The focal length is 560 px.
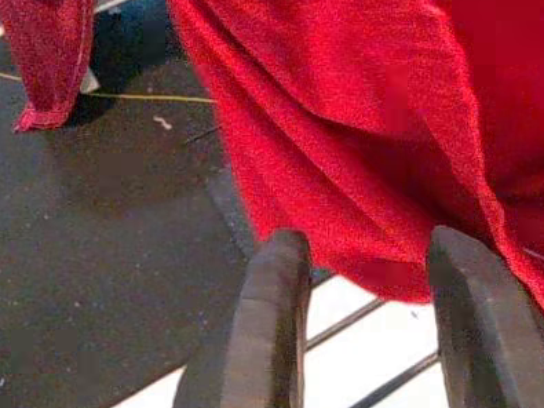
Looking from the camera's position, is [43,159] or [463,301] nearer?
[463,301]

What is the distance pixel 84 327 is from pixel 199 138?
1.400ft

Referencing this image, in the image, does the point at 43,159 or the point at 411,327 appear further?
the point at 43,159

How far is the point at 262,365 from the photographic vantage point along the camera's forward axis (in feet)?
0.22

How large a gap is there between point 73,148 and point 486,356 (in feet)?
4.20

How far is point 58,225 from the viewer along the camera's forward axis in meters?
1.12

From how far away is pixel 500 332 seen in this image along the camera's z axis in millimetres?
68

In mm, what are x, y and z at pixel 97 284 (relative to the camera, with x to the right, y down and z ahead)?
(-299, 138, 1010)

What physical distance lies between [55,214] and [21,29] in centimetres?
35.7

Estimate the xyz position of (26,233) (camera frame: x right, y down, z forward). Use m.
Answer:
(-0.466, 0.055, 1.128)

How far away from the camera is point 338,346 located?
0.84m

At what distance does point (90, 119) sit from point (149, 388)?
0.68 meters

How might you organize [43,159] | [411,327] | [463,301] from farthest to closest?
[43,159] > [411,327] > [463,301]

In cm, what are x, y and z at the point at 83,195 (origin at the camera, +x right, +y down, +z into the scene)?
(-37.1, -1.9, 115.5)

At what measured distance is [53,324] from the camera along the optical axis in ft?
3.23

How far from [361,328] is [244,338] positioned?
31.63 inches

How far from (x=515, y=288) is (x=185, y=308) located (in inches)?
35.18

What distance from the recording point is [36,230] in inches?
44.36

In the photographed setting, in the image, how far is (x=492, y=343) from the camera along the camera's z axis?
0.07 metres

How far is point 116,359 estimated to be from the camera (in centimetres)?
91.7

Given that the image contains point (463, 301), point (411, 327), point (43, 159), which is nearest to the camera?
point (463, 301)

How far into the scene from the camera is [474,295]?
0.244 feet

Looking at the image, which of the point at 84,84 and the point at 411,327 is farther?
the point at 84,84
